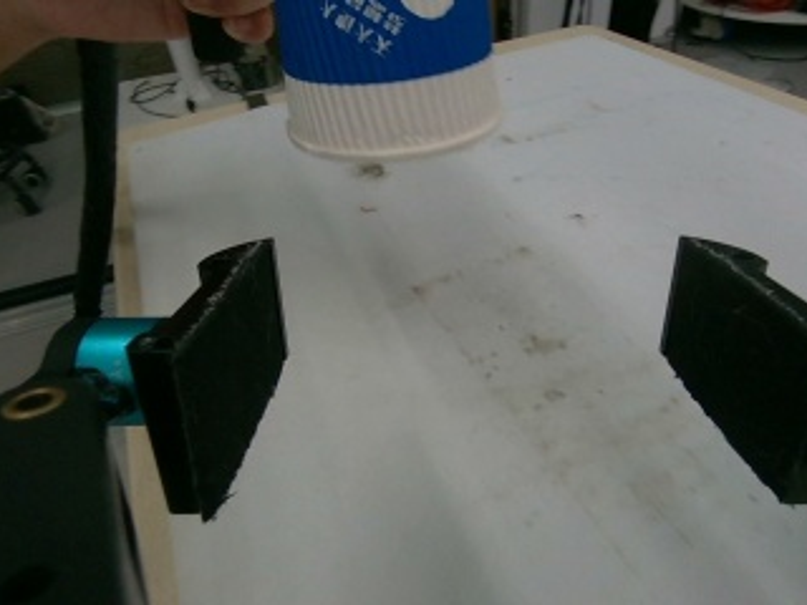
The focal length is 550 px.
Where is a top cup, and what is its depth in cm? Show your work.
Location: (392, 92)
Edge pixels: (286, 80), (493, 80)
Apparent span = 493 - 286 = 207 px
Real span ~ 6.6 cm
Distance = focal length * real span / apparent span = 550 * 6.6 / 207 = 17.5 cm
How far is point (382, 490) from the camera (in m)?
0.21
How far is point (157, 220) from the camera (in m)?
0.38
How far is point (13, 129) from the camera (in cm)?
219.8
